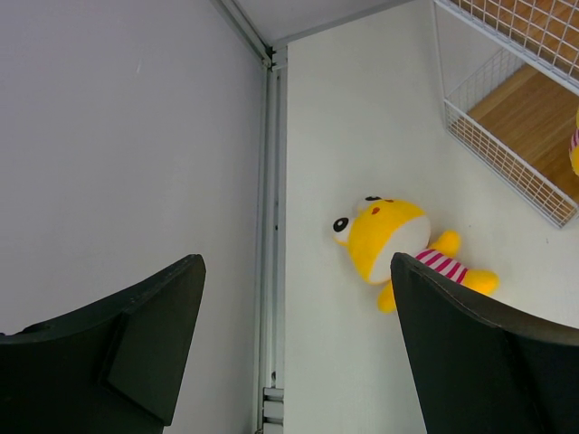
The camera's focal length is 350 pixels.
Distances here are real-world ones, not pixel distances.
Tell me how far it is between the spot at (195, 267) and the spot at (414, 51).
~56.6 cm
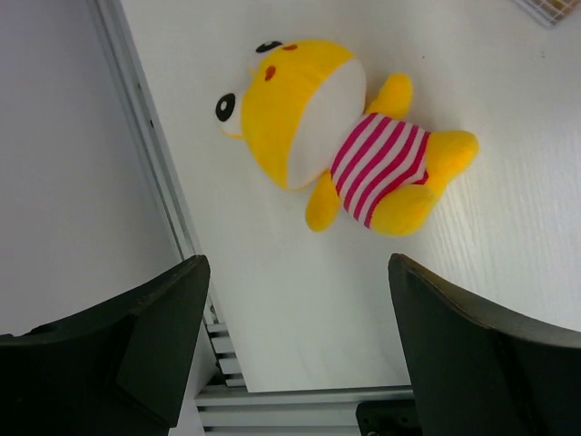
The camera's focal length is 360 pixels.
Tell me how far it is between the spot at (58, 238) and the spot at (64, 76).
~17.3 cm
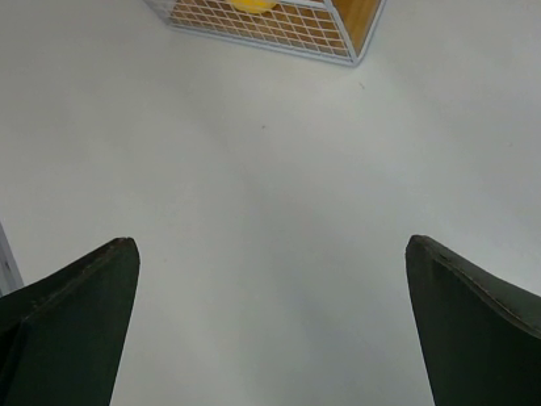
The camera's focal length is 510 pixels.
Tell me how far it is between the spot at (340, 36) and the spot at (318, 260).
~16.3 cm
